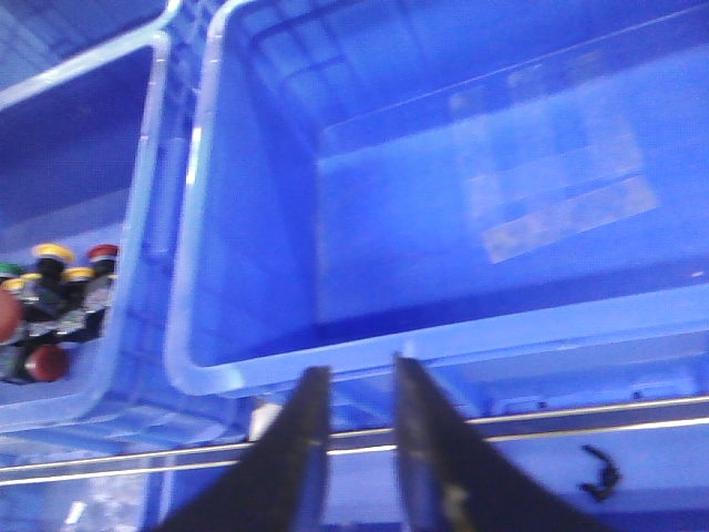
- Checking: how far is point column 536, row 500 from my camera right now? Reply in plain English.
- 2.6 inches or so.
- Is point column 58, row 427 farther from the camera than point column 40, row 80, or is it the other way around? Reply in plain English.
- It's point column 40, row 80.
- What's the distance to point column 520, row 121 from the camera position? Reply in plain English.
- 19.0 inches from the camera.
- For this photo, is point column 468, row 216 or point column 554, row 380 closer to the camera? Reply in plain English.
- Point column 554, row 380, by the look of it.
